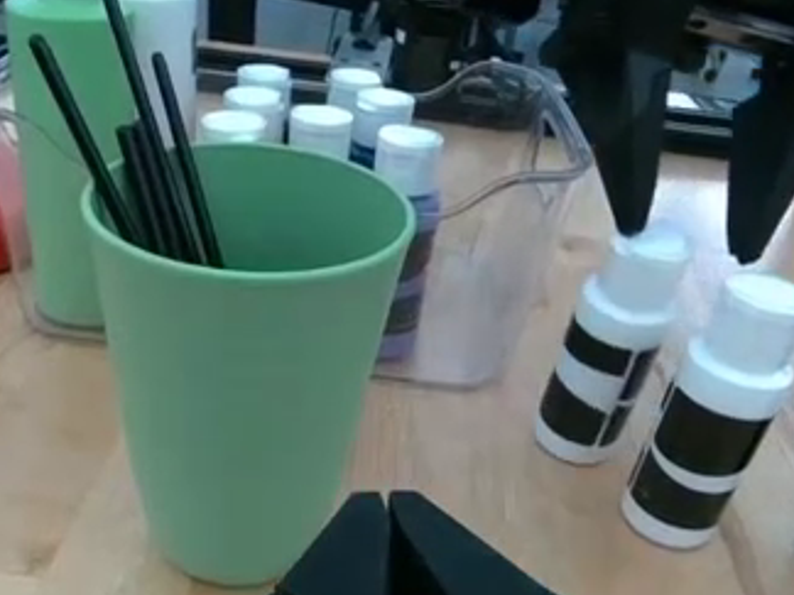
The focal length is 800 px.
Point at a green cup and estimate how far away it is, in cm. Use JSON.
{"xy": [246, 373], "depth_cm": 19.9}
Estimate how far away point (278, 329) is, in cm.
19.0
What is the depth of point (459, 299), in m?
0.331
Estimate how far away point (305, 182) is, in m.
0.242
